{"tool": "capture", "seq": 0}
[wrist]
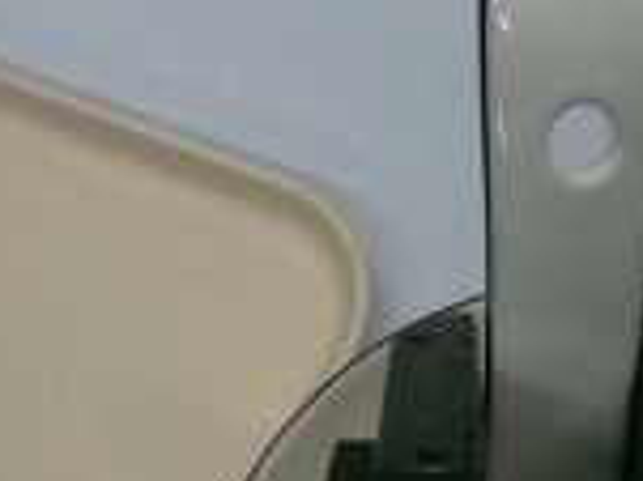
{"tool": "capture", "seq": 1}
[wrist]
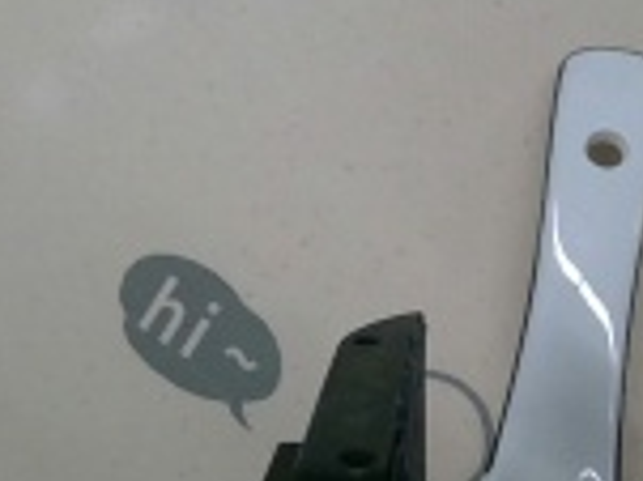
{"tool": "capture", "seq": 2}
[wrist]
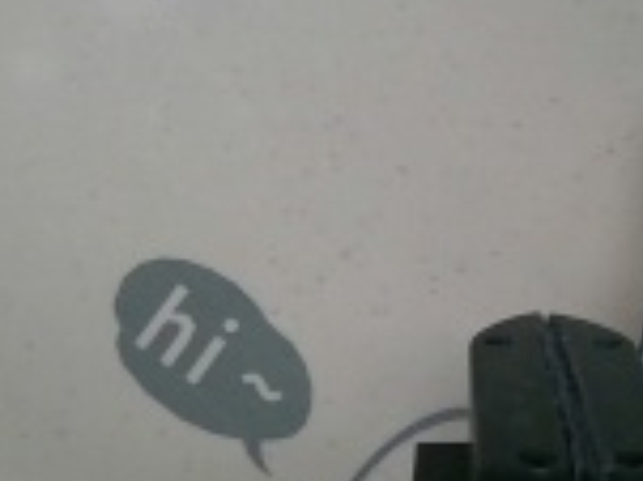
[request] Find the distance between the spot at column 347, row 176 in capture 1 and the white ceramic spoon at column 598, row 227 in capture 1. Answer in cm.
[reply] ~4cm.
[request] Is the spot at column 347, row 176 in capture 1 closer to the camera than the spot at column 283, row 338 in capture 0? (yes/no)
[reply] Yes.
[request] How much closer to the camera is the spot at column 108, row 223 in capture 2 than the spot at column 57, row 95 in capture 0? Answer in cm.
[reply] 12cm.
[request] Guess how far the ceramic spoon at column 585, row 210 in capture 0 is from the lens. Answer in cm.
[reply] ~8cm.
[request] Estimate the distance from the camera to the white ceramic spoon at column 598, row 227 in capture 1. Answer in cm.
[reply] ~14cm.
